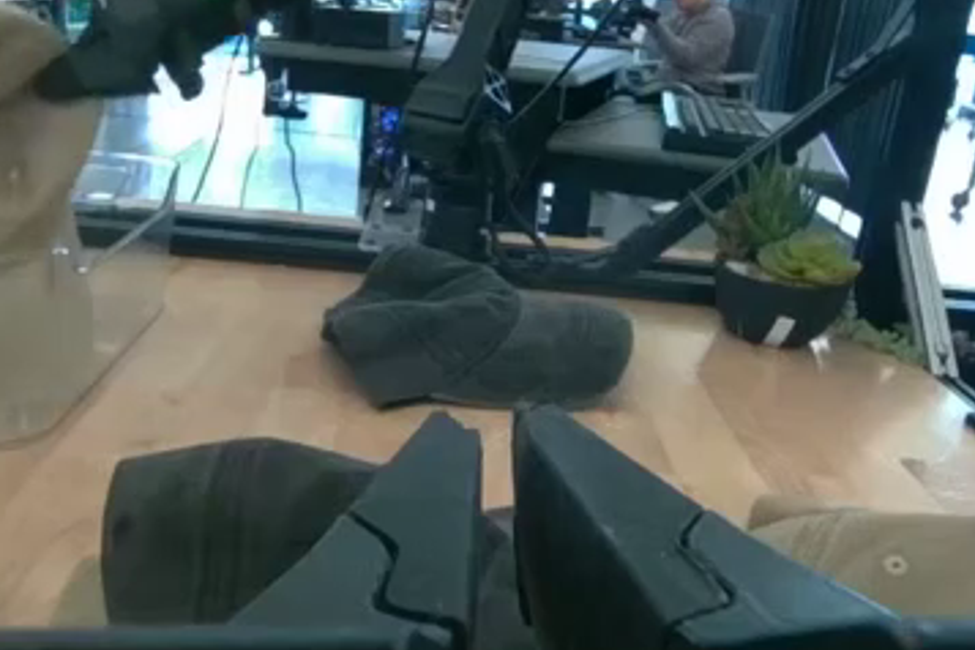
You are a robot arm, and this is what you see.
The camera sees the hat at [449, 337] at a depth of 21.4 in.
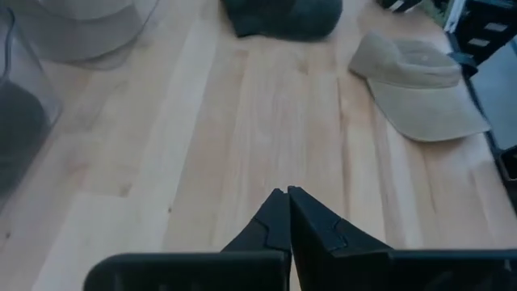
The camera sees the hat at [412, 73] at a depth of 14.5 in.
